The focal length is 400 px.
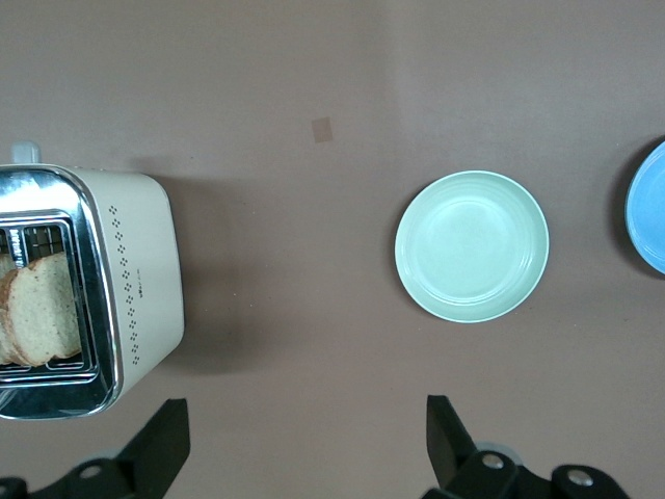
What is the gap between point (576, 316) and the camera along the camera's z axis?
0.552 m

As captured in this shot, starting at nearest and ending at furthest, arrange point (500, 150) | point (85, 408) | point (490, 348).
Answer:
point (85, 408)
point (500, 150)
point (490, 348)

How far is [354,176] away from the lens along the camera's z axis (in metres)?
0.531

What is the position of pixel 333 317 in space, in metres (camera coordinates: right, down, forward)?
(-0.004, 0.088, 0.561)

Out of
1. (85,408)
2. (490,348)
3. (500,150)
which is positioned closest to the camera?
(85,408)

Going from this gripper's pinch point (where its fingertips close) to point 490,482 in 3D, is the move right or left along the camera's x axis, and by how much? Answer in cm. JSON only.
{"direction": "right", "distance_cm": 4.7}

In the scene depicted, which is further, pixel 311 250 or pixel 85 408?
pixel 311 250

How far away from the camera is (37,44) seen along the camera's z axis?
517 millimetres

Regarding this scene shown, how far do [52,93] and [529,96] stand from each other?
2.037ft

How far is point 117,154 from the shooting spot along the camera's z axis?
53.5 centimetres

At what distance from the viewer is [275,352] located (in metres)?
0.571

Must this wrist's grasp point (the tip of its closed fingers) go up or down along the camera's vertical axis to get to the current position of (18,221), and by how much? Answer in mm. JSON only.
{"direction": "up", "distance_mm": 92}

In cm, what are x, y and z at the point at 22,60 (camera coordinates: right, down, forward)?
(-40.7, -25.1, 52.0)

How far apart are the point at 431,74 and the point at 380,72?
6.5 cm

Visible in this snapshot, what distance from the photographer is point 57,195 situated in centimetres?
36.1

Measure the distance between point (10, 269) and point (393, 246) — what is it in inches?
16.55

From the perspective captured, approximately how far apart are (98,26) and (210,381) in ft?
1.625

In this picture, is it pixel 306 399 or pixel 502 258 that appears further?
pixel 306 399

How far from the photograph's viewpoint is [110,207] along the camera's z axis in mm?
395

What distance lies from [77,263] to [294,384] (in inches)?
12.85

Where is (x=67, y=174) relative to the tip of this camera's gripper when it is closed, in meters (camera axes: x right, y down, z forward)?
(-0.236, -0.135, 0.201)

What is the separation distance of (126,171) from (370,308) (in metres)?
0.379

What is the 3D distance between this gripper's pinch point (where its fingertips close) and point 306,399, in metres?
0.443

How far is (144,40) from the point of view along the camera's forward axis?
513mm

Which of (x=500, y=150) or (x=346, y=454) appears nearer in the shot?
(x=500, y=150)

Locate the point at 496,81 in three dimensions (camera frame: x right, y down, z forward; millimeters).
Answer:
(204, -220, 510)

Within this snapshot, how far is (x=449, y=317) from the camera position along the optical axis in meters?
0.538
